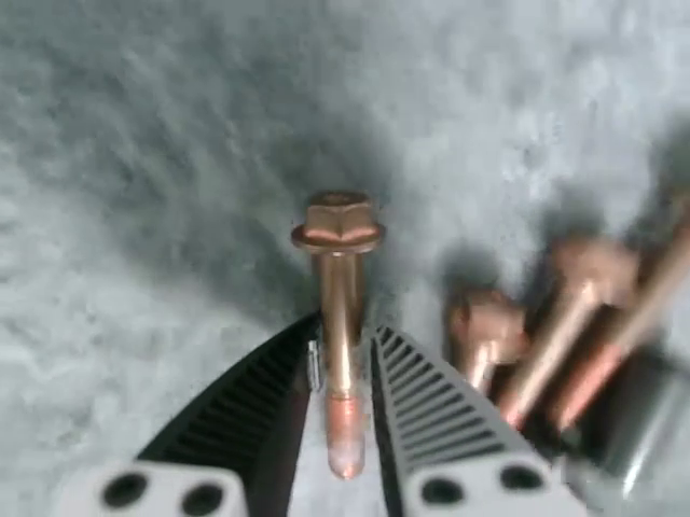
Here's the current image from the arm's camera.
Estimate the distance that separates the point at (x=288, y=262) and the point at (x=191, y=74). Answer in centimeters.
Roughly 4.3 cm.
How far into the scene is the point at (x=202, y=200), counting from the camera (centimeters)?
Roughly 10.4 cm.
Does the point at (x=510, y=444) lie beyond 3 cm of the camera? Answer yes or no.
Yes.
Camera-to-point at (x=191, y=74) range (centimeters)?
Roughly 9.5 cm.
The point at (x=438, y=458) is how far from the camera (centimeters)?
Roughly 8.0 cm.
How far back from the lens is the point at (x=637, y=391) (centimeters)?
Roughly 10.8 cm.
